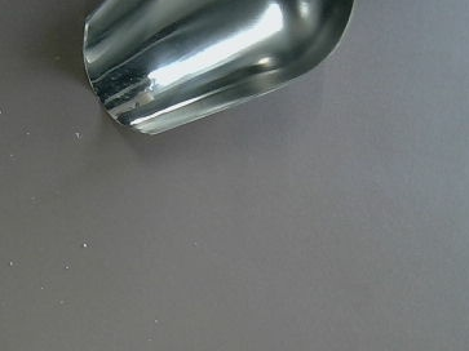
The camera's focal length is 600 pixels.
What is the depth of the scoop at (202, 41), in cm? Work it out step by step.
True size ≈ 13.6 cm
Endpoints: (83, 41), (339, 41)
Apparent size = 339 - 83 = 256 px
Distance from the camera = focal length × true size / apparent size = 600 × 13.6 / 256 = 31.9 cm
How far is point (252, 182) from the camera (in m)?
0.35
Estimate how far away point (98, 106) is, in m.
0.34
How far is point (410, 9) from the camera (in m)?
0.36
